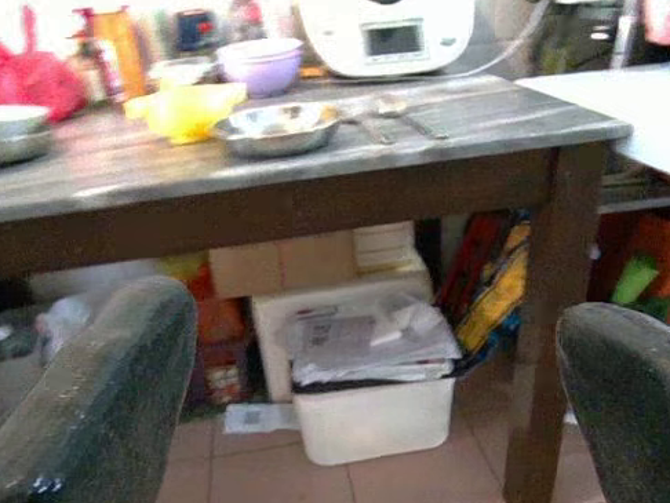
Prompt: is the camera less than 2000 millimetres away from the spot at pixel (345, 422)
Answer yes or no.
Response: yes

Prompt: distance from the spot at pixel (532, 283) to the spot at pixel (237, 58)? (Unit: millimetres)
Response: 571 millimetres

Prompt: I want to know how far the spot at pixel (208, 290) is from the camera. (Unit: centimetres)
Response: 119 centimetres

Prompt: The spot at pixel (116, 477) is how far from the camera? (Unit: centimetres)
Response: 7 centimetres

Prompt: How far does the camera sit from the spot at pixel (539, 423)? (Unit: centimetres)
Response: 87 centimetres

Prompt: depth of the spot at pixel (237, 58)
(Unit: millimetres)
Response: 905 millimetres

